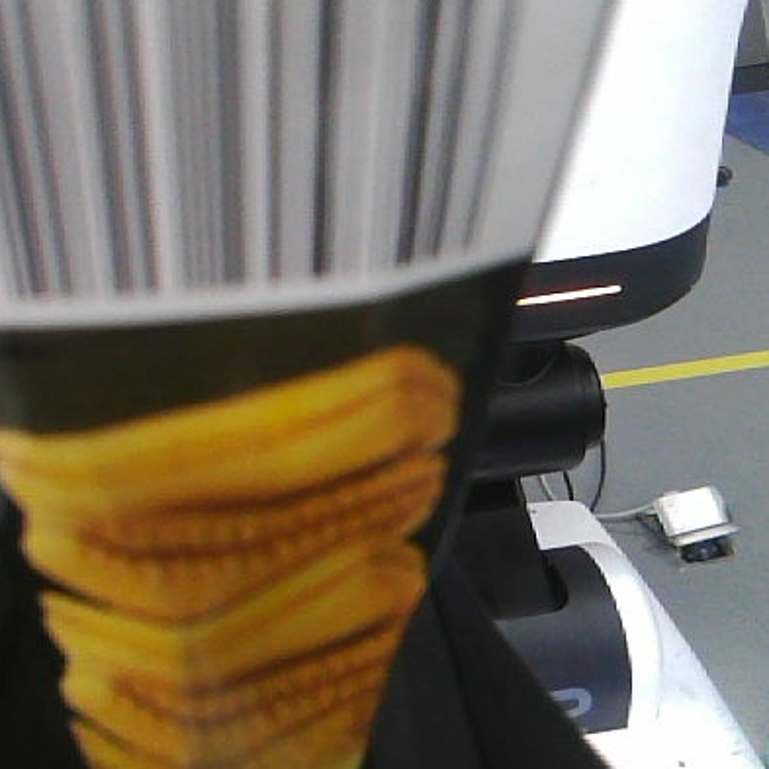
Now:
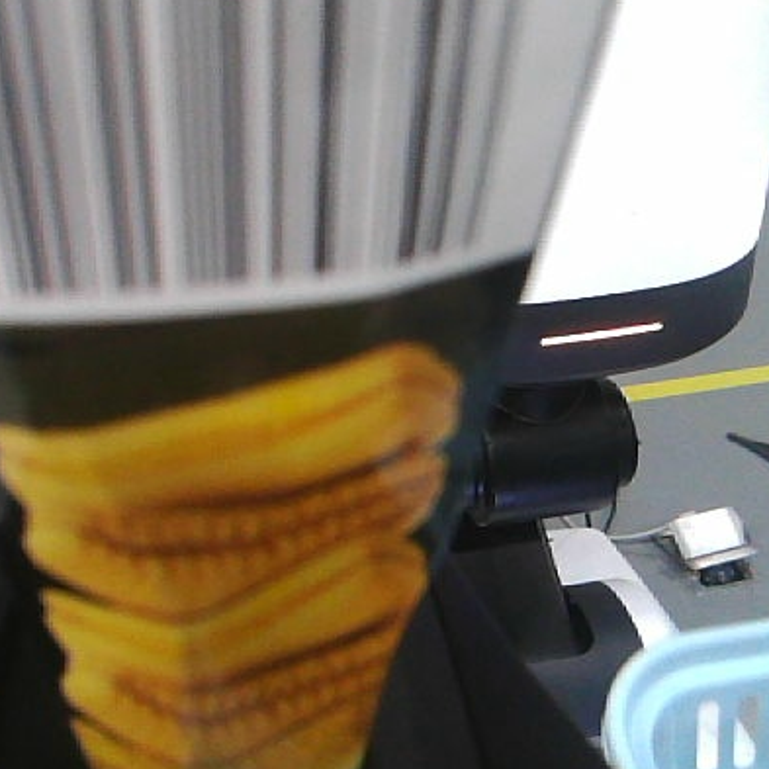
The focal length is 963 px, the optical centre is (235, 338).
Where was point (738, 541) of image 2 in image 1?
[720, 518]
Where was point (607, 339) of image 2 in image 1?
[571, 300]
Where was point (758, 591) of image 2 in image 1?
[738, 567]
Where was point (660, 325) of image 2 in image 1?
[620, 288]
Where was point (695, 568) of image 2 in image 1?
[678, 545]
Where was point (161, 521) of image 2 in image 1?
moved
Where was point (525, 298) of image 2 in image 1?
hidden
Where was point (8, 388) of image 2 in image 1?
on the gripper
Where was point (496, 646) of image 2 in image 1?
on the gripper
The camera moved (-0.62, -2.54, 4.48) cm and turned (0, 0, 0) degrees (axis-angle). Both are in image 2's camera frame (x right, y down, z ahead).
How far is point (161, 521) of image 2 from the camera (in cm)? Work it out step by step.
Match in image 1: it moved, so can't triangulate
Depth ≈ 6.3 cm
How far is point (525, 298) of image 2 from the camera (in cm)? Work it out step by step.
Match in image 1: hidden, so can't triangulate
Depth ≈ 59.7 cm
